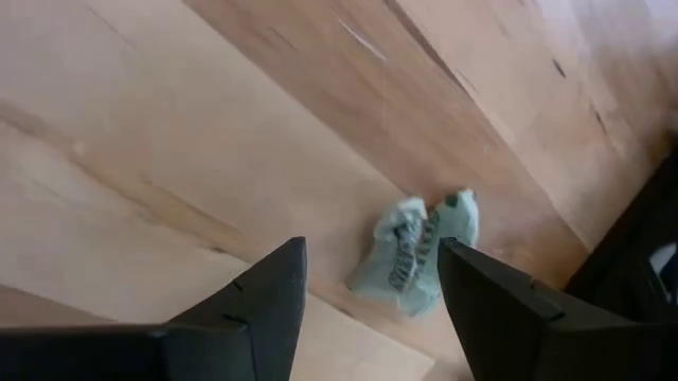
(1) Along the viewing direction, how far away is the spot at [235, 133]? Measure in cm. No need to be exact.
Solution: roughly 11 centimeters
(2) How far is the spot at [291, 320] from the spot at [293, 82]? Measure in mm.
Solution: roughly 70 millimeters
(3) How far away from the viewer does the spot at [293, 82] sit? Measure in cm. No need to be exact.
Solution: roughly 11 centimeters
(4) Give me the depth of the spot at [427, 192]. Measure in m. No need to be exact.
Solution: roughly 0.14 meters
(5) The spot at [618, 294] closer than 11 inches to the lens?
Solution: yes
